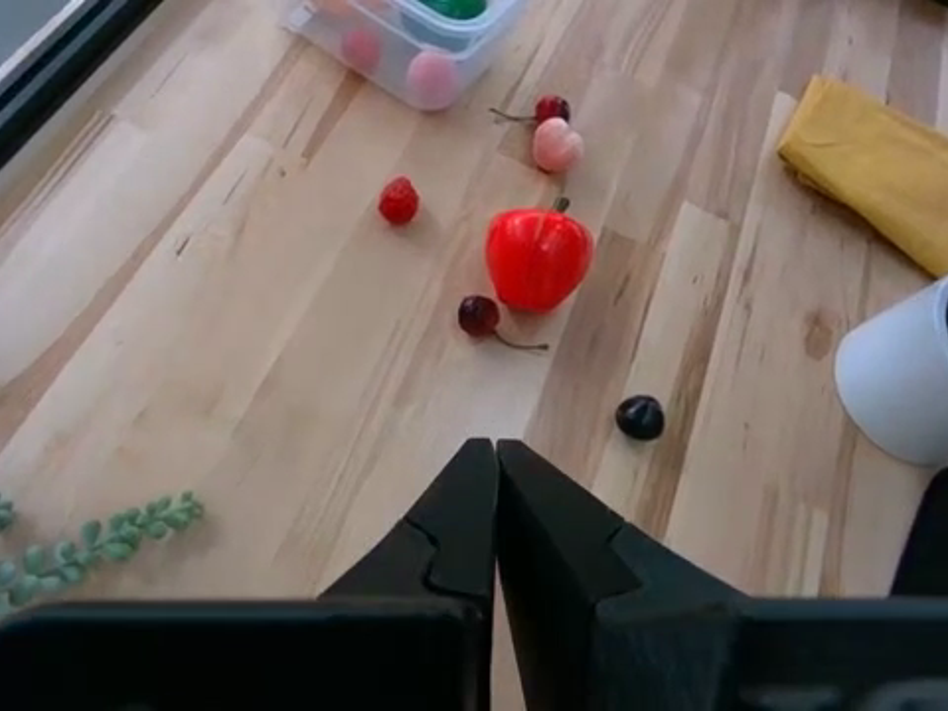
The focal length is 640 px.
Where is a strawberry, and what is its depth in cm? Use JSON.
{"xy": [399, 200], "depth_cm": 36.2}
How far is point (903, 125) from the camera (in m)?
0.473
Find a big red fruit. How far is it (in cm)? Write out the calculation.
Position in the image: (536, 237)
Edges: (490, 270), (590, 246)
Apparent size = sqrt((590 - 490)^2 + (270 - 246)^2) = 103 px
Physical size: about 5.5 cm
Depth = focal length * physical size / apparent size = 640 * 5.5 / 103 = 34.2 cm
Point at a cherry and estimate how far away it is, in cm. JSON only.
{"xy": [478, 313], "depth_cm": 34.4}
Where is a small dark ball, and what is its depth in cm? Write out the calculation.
Position in the image: (642, 417)
Edges: (615, 417), (664, 417)
Apparent size = 664 - 615 = 49 px
Physical size: about 2.6 cm
Depth = focal length * physical size / apparent size = 640 * 2.6 / 49 = 34.0 cm
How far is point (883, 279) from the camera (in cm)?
43.0
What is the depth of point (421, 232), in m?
0.379
